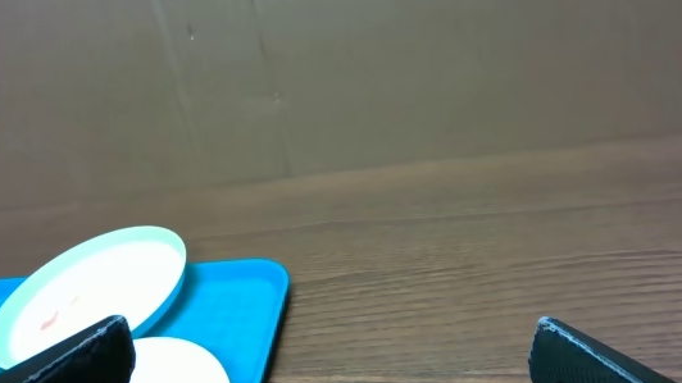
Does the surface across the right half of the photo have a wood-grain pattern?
Yes, it has a wood-grain pattern.
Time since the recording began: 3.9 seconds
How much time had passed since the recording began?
3.9 seconds had passed since the recording began.
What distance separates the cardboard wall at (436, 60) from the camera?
55.9 cm
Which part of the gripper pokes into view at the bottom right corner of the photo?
a dark gripper finger
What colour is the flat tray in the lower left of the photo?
The tray is bright blue.
